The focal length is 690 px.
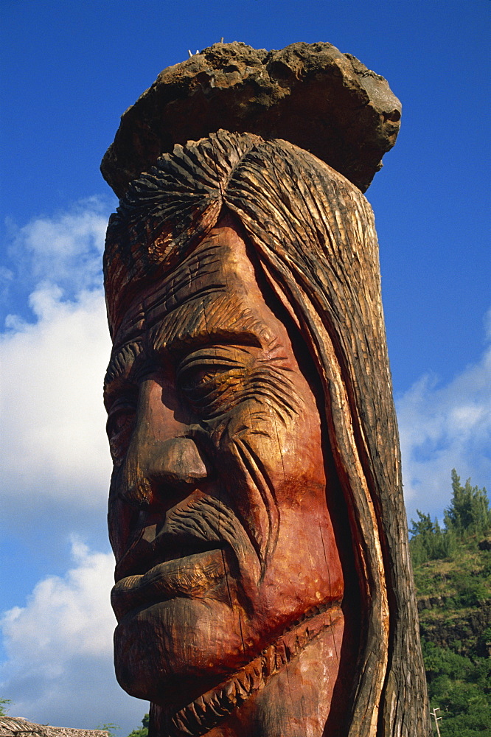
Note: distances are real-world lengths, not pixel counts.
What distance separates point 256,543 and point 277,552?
9cm

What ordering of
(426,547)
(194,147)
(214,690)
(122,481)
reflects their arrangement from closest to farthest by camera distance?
(214,690) → (122,481) → (194,147) → (426,547)

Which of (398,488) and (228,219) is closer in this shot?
(398,488)

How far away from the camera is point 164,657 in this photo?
2564 mm

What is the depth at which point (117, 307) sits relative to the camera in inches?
152

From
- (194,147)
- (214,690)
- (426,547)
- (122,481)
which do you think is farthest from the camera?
(426,547)

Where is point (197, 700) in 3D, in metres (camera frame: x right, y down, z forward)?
(-0.18, 1.26, 2.62)

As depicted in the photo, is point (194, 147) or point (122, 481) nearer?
point (122, 481)

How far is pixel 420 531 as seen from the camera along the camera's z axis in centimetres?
5606

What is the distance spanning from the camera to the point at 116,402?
3543 mm

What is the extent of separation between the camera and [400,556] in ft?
8.94

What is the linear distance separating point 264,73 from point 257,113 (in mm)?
215

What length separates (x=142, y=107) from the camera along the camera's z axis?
4.15 metres

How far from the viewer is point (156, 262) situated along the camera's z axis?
3.53 m

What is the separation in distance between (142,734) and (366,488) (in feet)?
79.3

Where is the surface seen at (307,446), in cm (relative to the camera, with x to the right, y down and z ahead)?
(25, 31, 280)

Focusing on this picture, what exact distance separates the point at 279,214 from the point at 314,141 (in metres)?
1.04

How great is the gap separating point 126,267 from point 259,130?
1187 millimetres

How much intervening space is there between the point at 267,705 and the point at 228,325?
1.50 metres

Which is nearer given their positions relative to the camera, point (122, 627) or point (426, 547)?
point (122, 627)

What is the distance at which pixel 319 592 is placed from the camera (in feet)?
8.59

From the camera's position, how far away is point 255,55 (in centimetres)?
401

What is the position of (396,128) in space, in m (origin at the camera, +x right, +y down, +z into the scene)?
(0.90, -1.44, 4.14)
